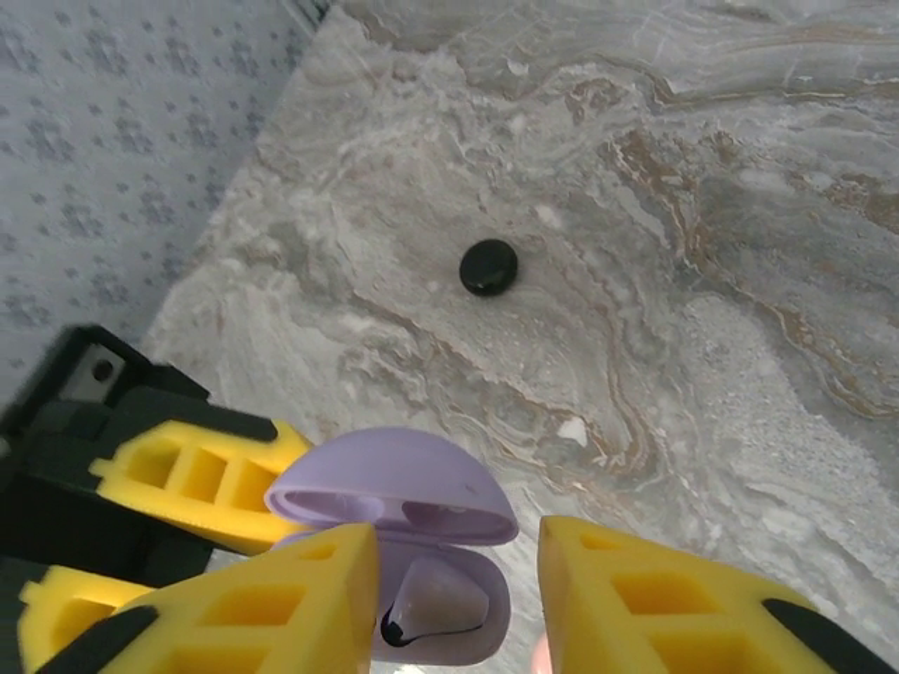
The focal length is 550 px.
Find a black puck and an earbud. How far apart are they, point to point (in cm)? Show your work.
Black puck: at (489, 266), depth ≈ 43.8 cm
Earbud: at (443, 597), depth ≈ 9.7 cm
Offset in the image plane ≈ 10.8 cm
Depth offset = 43.8 - 9.7 = 34.1 cm
Distance = √(offset in the image plane² + depth offset²) = √(10.8² + 34.1²) = 35.8 cm
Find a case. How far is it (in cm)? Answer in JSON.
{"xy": [394, 485], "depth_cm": 9.6}
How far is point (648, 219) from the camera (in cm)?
41.1
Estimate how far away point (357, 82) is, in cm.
64.2
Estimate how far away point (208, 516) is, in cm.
11.5
